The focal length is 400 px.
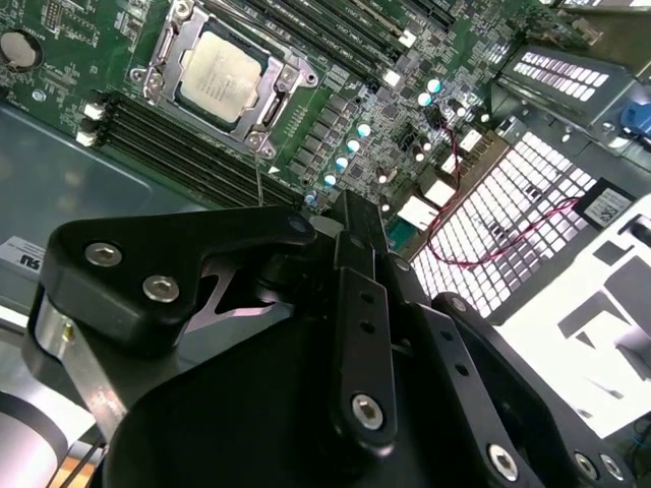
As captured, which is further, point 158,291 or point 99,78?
point 99,78

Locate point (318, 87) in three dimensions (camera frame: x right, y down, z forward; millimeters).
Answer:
(-3, -96, 252)

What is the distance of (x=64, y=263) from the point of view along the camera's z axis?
2.77 inches

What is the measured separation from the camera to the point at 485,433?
70mm

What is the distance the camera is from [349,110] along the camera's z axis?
259 millimetres

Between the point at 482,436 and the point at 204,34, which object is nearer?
the point at 482,436

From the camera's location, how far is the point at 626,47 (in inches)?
6.08

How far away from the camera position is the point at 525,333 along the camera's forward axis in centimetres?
15.3

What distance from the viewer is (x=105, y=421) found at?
0.227ft

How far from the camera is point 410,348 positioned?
9.7cm

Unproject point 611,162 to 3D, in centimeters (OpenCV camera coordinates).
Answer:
(11.6, -3.2, 16.1)

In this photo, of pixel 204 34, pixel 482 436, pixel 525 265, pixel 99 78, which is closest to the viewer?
pixel 482 436

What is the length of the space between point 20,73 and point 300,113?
18.0 cm

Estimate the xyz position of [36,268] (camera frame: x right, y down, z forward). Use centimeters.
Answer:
(-13.8, 1.3, 19.0)

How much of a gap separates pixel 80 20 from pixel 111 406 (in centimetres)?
25.8

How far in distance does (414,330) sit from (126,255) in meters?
0.07

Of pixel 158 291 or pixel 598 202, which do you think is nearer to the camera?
pixel 158 291

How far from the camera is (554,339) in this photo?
0.38 metres

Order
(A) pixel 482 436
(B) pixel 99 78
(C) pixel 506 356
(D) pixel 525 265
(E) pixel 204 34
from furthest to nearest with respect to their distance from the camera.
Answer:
(B) pixel 99 78
(E) pixel 204 34
(D) pixel 525 265
(C) pixel 506 356
(A) pixel 482 436

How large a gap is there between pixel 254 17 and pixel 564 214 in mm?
194

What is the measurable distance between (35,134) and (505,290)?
0.29 m

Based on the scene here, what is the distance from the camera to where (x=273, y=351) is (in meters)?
0.08

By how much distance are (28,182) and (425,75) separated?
24.2 cm
